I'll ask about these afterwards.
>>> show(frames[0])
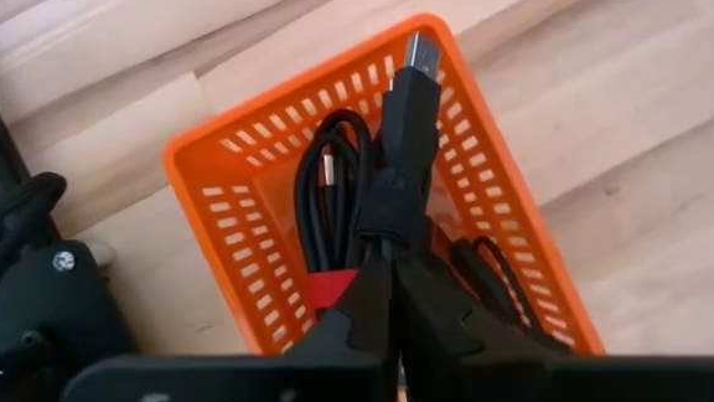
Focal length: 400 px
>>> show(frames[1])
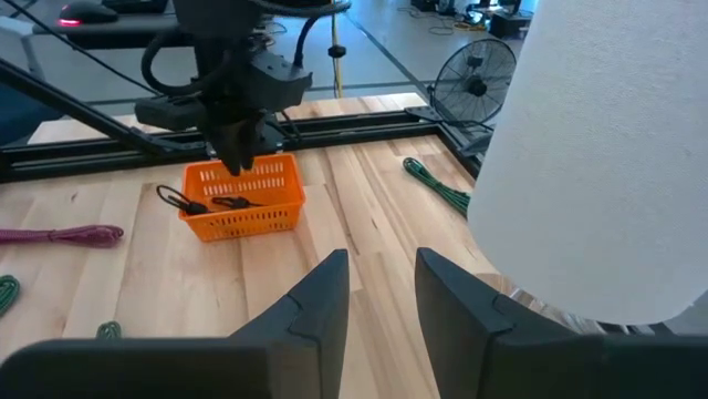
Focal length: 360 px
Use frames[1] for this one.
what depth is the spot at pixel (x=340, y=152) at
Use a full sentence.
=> Seen from the camera, the spot at pixel (x=340, y=152) lies at a depth of 0.645 m.
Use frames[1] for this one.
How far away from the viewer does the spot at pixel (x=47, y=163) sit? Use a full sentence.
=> The spot at pixel (x=47, y=163) sits 0.545 m from the camera.
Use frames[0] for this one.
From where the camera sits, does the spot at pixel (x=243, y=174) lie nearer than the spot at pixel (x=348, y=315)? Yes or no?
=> No.
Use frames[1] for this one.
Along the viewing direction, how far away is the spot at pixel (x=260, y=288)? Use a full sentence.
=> The spot at pixel (x=260, y=288) has a depth from the camera of 0.420 m.
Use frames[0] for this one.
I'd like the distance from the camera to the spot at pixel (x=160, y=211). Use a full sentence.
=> Seen from the camera, the spot at pixel (x=160, y=211) lies at a depth of 0.205 m.
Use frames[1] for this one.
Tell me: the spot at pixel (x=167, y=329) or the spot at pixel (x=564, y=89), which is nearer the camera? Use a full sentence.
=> Out of the spot at pixel (x=167, y=329) and the spot at pixel (x=564, y=89), closest to the camera is the spot at pixel (x=564, y=89).
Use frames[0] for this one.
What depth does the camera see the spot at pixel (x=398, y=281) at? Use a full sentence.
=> The spot at pixel (x=398, y=281) lies at roughly 0.089 m from the camera.
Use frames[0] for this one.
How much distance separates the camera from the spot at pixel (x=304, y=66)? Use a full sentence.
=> The distance between the lens and the spot at pixel (x=304, y=66) is 0.204 m.
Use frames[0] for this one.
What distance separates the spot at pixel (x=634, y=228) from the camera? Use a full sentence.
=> The camera is separated from the spot at pixel (x=634, y=228) by 0.201 m.
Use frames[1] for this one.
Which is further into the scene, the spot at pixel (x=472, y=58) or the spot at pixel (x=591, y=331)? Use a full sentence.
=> Seen from the camera, of the spot at pixel (x=472, y=58) and the spot at pixel (x=591, y=331) the further one is the spot at pixel (x=472, y=58).
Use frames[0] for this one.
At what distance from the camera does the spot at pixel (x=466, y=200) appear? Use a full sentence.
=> The distance from the camera to the spot at pixel (x=466, y=200) comes out to 0.182 m.
